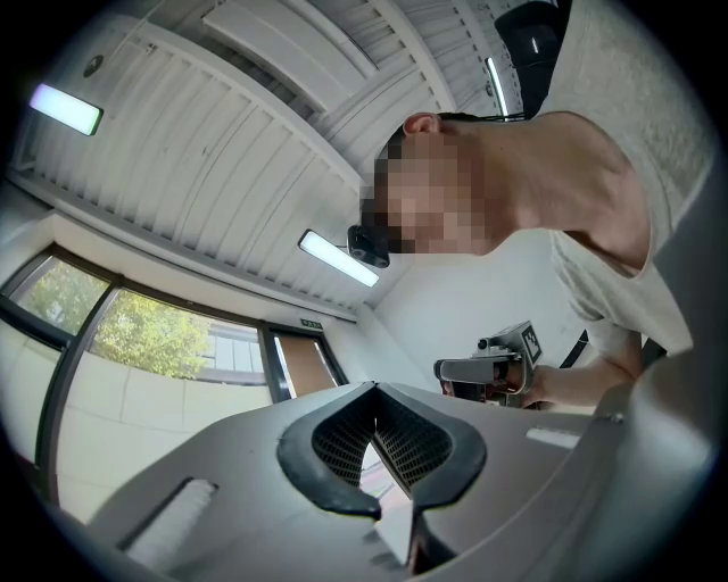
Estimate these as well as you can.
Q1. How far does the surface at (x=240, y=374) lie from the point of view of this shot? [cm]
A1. 120.2

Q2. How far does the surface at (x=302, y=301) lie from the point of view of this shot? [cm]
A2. 206.8

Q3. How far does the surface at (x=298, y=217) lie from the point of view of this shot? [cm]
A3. 163.7

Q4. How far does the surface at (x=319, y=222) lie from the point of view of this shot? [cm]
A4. 175.8

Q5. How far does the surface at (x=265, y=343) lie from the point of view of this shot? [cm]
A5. 159.9

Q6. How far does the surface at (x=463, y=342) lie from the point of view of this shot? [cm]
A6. 173.3

